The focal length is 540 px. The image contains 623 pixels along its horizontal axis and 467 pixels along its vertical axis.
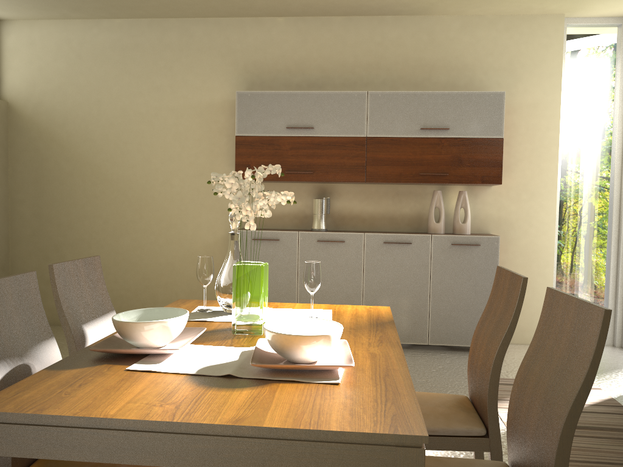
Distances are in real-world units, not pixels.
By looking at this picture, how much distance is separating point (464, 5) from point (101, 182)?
3717 millimetres

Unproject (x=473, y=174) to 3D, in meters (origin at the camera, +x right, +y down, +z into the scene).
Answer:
(1.39, -0.51, 4.61)

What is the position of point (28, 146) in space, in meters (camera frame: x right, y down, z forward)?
(-2.79, -0.85, 5.31)

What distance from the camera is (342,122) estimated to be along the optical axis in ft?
15.4

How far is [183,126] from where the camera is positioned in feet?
16.9

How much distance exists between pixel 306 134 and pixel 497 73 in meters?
1.83

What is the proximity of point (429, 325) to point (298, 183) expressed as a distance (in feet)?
5.77

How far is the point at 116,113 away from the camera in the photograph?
5210 mm

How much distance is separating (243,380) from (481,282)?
363 centimetres

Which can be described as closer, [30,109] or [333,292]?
[333,292]

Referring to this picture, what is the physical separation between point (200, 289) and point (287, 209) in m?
1.15

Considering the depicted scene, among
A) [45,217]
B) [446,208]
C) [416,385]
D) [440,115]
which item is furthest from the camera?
[45,217]

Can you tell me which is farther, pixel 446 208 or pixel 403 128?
pixel 446 208

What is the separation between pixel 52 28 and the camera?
206 inches

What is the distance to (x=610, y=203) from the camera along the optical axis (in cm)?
496

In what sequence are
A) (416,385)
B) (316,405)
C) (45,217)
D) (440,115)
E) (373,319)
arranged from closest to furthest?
(316,405), (373,319), (416,385), (440,115), (45,217)

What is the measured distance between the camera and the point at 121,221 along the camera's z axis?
17.3ft

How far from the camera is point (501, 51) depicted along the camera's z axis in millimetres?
4867

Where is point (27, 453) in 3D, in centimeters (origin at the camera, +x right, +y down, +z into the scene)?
(-62, 48, 118)

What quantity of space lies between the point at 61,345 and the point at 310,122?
9.49ft

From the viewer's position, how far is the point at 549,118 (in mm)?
4860

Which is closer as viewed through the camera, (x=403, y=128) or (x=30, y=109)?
(x=403, y=128)

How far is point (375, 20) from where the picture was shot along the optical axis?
4.95 meters
